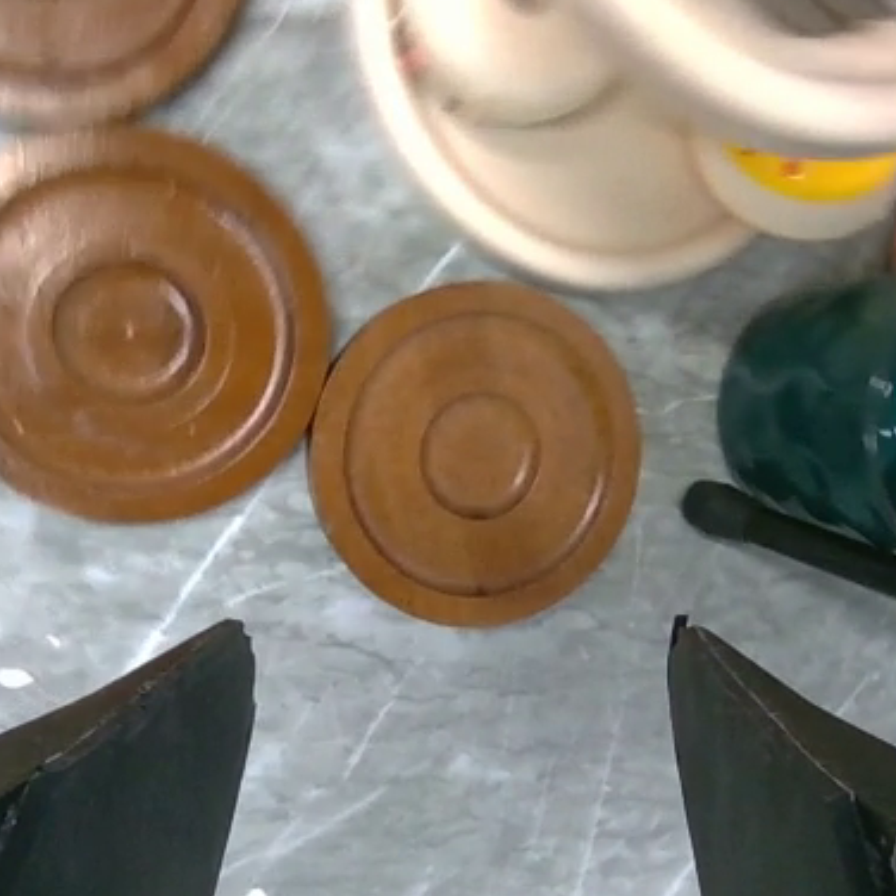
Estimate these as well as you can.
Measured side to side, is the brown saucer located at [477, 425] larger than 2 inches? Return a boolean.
true

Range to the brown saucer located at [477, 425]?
From the viewpoint of this photo, the brown saucer located at [477, 425] is 11.8 inches away.

